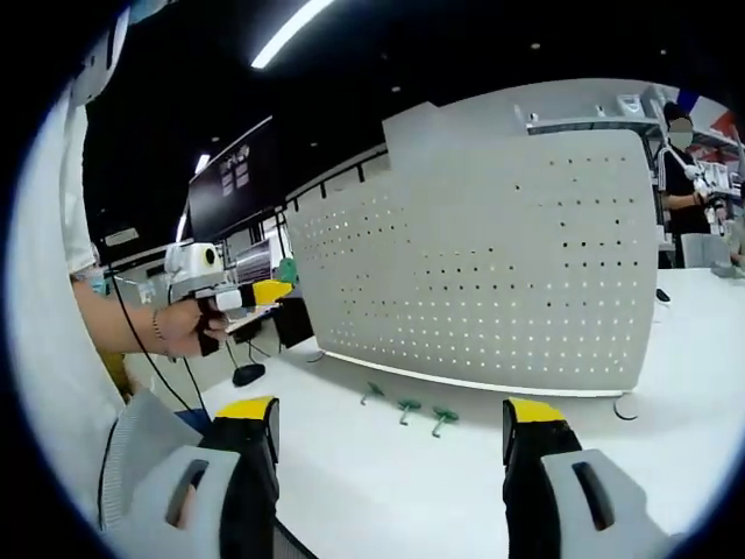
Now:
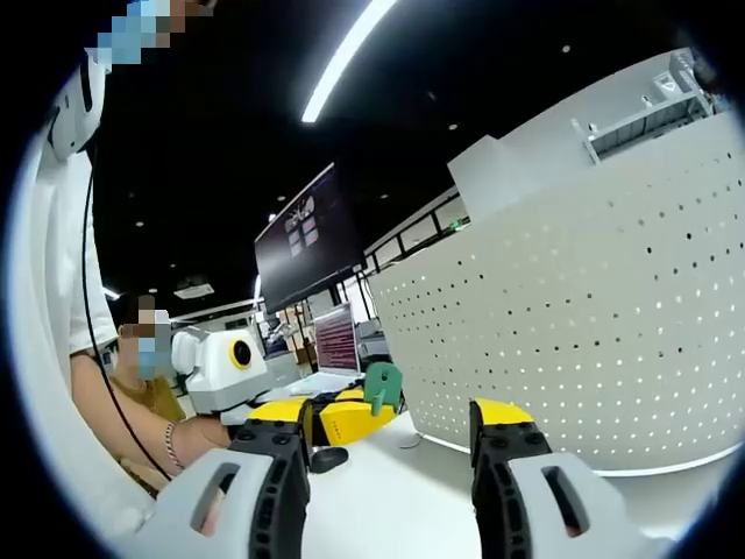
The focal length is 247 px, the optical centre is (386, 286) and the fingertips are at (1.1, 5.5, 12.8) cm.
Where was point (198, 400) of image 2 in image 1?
[179, 289]
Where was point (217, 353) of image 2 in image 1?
[196, 254]
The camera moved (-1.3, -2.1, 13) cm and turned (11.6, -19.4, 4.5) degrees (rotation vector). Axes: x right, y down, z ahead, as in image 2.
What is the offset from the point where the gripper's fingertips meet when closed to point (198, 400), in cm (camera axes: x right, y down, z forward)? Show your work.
Match in image 1: (179, 289)
Lens distortion: too large to triangulate
Depth: about 14.2 cm
Right of the camera: about -15.4 cm
Down from the camera: about 9.3 cm
From the fingertips = (right, down, depth) - fingertips = (-15.4, 9.3, 14.2) - (1.1, 5.5, 12.8) = (-16.5, 3.8, 1.4) cm
Would the fingertips close on that exact spot? no
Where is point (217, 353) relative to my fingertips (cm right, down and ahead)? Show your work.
Match in image 1: (196, 254)
Lens distortion: too large to triangulate
Depth: about 15.7 cm
Right of the camera: about -13.5 cm
Down from the camera: about 5.3 cm
From the fingertips = (right, down, depth) - fingertips = (-13.5, 5.3, 15.7) - (1.1, 5.5, 12.8) = (-14.6, -0.2, 2.9) cm
Would the fingertips close on that exact spot? no
